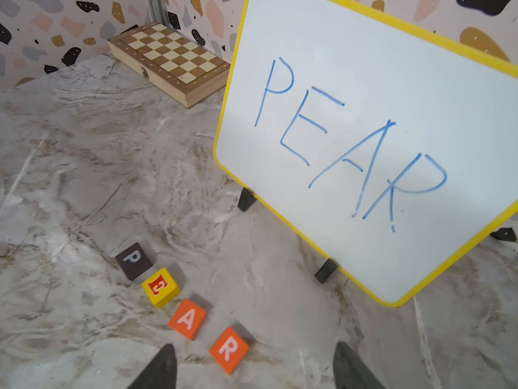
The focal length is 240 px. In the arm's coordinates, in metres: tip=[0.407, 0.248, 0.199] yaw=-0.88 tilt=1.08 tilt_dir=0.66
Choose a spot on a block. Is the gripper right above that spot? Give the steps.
Block: at (189, 317)
Spot straight below the gripper: (245, 383)
Gap right in the image ~ -0.061 m
Gap up in the image ~ 0.053 m
Image right, in the arm's axes = (cos(yaw), sin(yaw)) = (cos(-0.88), sin(-0.88)) = (0.637, -0.771)
Image up, in the arm's axes = (-sin(yaw), cos(yaw)) = (0.771, 0.637)
Move = gap right * image right + gap up * image up = -0.061 * (0.637, -0.771) + 0.053 * (0.771, 0.637) = (0.002, 0.081) m
Target = tip + move = (0.407, 0.248) + (0.002, 0.081) = (0.409, 0.329) m
Distance to move = sqrt(0.002**2 + 0.081**2) = 0.081 m
Lined up (within 0.02 m)? 0.081 >= 0.02, so no
